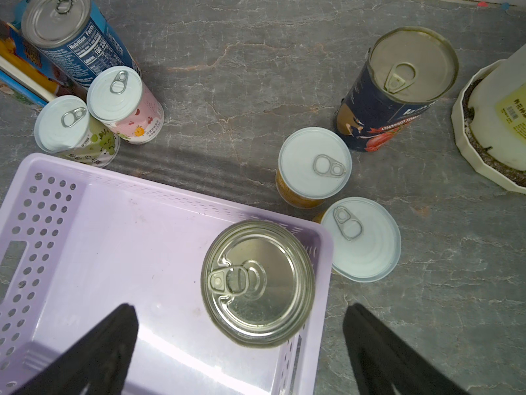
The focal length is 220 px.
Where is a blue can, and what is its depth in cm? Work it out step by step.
Location: (66, 28)
Endpoints: (59, 67), (103, 17)
Size in pixels = √((103 - 59)² + (67 - 17)²) = 67 px
Actual size ≈ 7.8 cm
Depth = focal length · actual size / size in pixels = 220 · 7.8 / 67 = 25.6 cm
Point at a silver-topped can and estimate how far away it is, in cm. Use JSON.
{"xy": [70, 135], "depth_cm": 26.9}
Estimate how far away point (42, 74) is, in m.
0.263
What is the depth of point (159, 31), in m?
0.367
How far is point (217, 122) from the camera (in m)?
0.321
